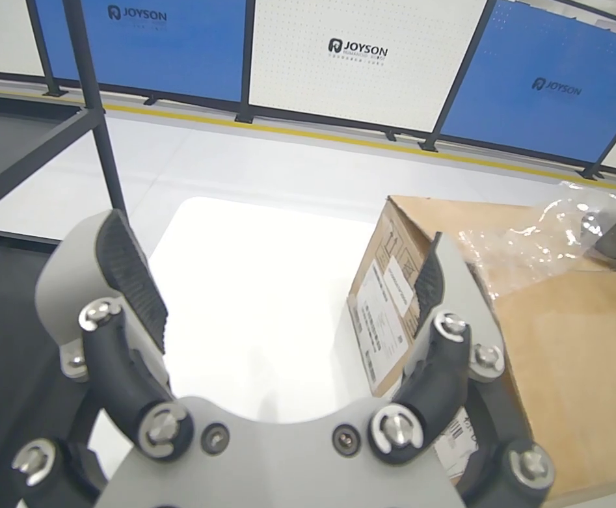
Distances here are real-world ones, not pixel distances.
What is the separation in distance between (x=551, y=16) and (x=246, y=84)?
6.882ft

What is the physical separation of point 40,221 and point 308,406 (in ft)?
4.831

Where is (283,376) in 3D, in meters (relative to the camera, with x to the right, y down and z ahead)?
(-0.026, 0.127, 0.334)

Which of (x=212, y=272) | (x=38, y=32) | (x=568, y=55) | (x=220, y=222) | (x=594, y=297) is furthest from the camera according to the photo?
(x=568, y=55)

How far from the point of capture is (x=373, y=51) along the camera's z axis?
2.026 metres

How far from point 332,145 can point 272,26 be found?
35.60 inches

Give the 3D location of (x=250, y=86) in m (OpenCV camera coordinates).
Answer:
(-0.419, -1.245, 2.164)

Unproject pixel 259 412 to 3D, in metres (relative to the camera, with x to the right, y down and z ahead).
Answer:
(-0.046, 0.151, 0.306)

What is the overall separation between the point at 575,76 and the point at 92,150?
331.4cm

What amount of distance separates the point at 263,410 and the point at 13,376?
48.2cm

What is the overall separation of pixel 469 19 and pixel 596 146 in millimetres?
1624

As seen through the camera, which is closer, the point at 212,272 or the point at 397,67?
the point at 212,272

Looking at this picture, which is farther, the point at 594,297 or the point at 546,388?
the point at 594,297

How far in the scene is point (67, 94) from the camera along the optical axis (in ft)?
6.754

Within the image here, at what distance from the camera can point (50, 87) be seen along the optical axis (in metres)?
2.023

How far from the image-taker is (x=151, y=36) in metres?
1.869

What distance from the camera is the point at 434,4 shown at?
6.001ft

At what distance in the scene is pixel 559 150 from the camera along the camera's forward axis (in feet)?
8.417

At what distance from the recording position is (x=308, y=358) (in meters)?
0.355

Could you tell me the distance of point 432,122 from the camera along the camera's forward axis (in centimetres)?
240.6

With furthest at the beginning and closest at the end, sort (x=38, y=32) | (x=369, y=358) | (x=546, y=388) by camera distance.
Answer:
(x=38, y=32) > (x=369, y=358) > (x=546, y=388)

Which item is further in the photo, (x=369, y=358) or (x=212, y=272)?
(x=212, y=272)

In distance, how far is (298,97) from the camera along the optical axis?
7.349 feet
